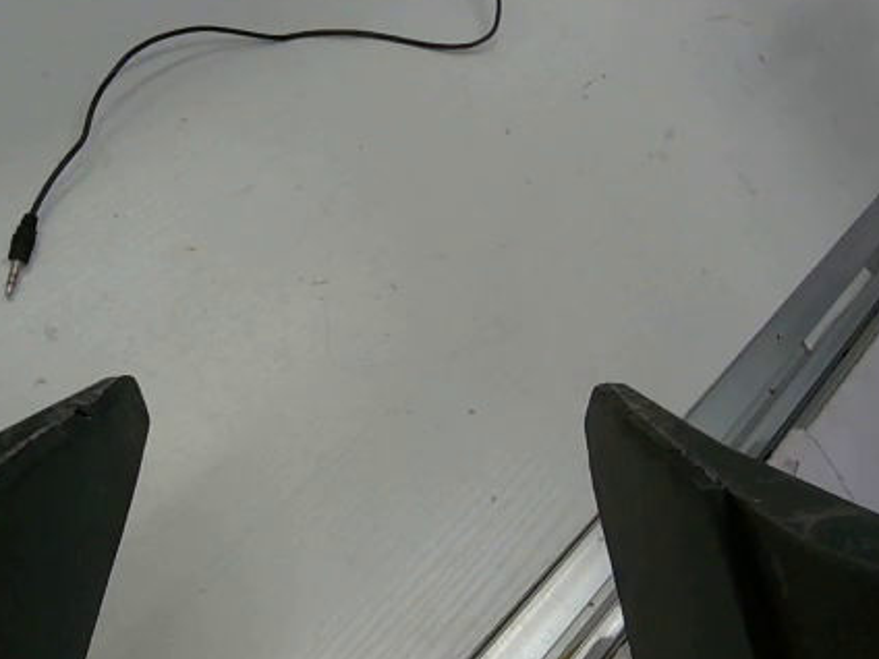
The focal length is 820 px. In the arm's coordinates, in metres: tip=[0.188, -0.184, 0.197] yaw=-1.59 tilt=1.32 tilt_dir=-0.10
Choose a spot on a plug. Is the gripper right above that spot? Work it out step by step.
Plug: at (15, 255)
Spot straight below the gripper: (243, 542)
Gap right in the picture ~ -0.099 m
Gap up in the picture ~ 0.105 m
Picture right, in the arm's axes = (cos(yaw), sin(yaw)) = (cos(-1.59), sin(-1.59)) = (-0.019, -1.000)
Picture up, in the arm's axes = (-sin(yaw), cos(yaw)) = (1.000, -0.019)
Move = gap right * picture right + gap up * picture up = -0.099 * (-0.019, -1.000) + 0.105 * (1.000, -0.019) = (0.107, 0.097) m
Goal = tip + move = (0.188, -0.184) + (0.107, 0.097) = (0.295, -0.087) m
Distance to move = sqrt(0.107**2 + 0.097**2) = 0.144 m
Lined up (within 0.02 m)? 0.144 >= 0.02, so no
